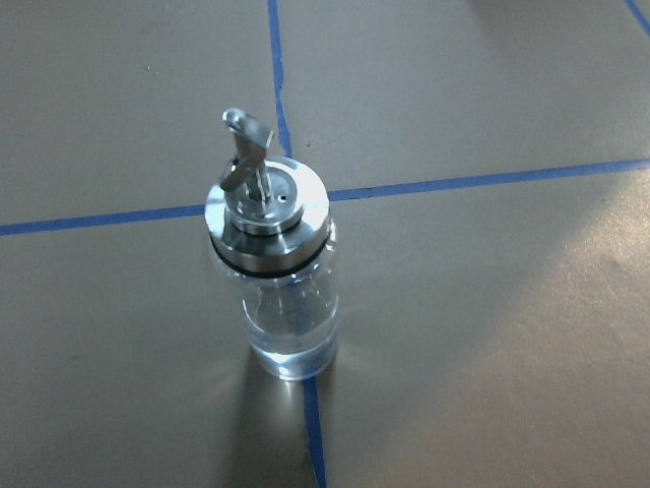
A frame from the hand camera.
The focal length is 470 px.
Operator: closer one? the surface at 170,273 / the surface at 8,52
Options: the surface at 8,52 | the surface at 170,273
Robot: the surface at 170,273
Operator: distance the surface at 418,38 and the surface at 282,434
Options: 26.4 cm | 41.0 cm
Robot: 41.0 cm
Operator: Which one is more distant from the lens: the surface at 378,309 or the surface at 148,123?
Options: the surface at 378,309 | the surface at 148,123
Robot: the surface at 148,123
Operator: I want to know how far the surface at 282,434 is from the camera.
Options: 16.5 cm | 30.4 cm | 103.4 cm | 56.1 cm
Robot: 30.4 cm
Operator: At what distance from the camera does the surface at 418,38 appear?
Options: 49.6 cm | 25.2 cm
Robot: 49.6 cm
Operator: What's the range from the camera to the surface at 632,425?
Options: 14.1 cm | 30.8 cm
Robot: 30.8 cm
Operator: What's the as-the-crow-flies distance from the surface at 170,273 to the surface at 148,123?
Options: 7.6 cm | 33.8 cm | 3.6 cm | 16.0 cm
Robot: 16.0 cm
